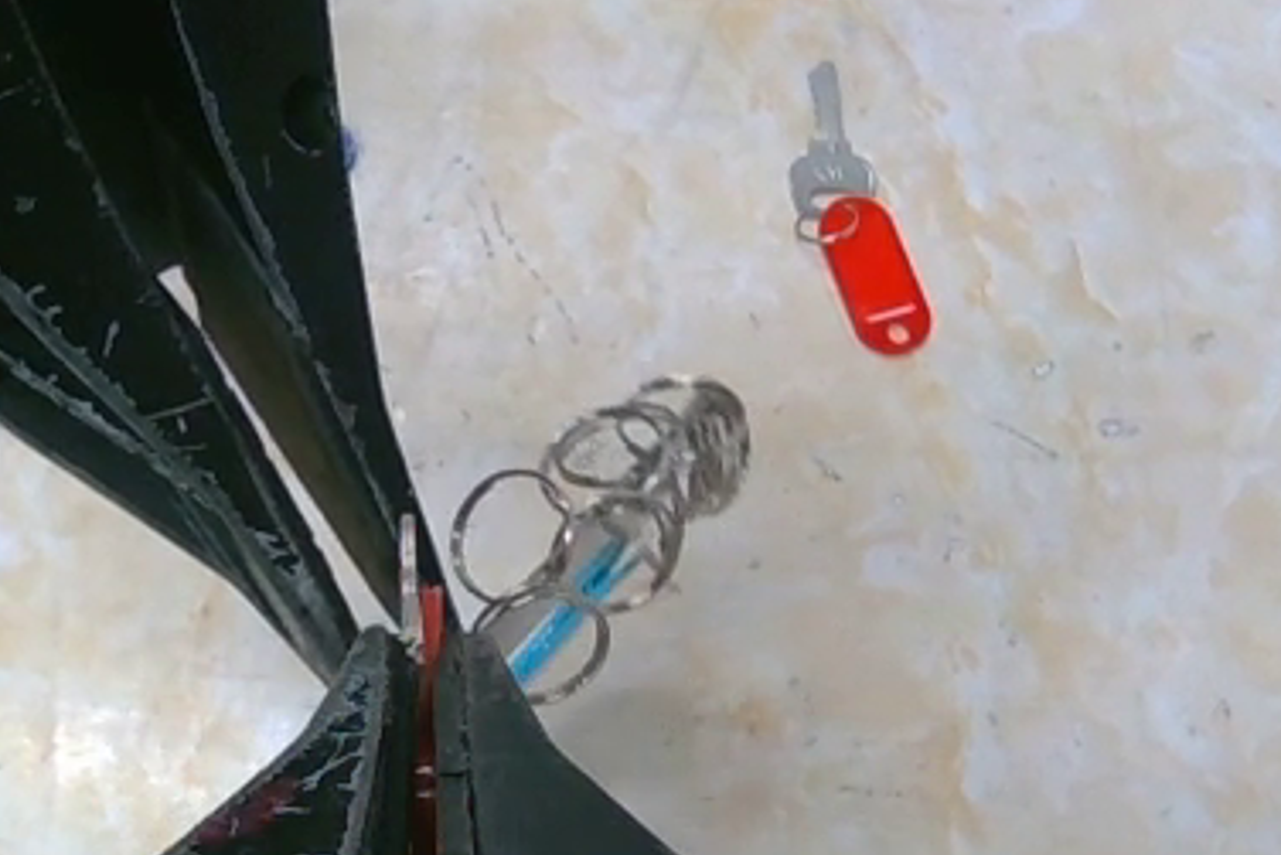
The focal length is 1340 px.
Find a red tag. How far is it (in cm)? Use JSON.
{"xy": [887, 301], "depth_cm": 37.4}
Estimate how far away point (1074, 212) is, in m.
0.384
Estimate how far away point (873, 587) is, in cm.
35.1
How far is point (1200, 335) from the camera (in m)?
0.371
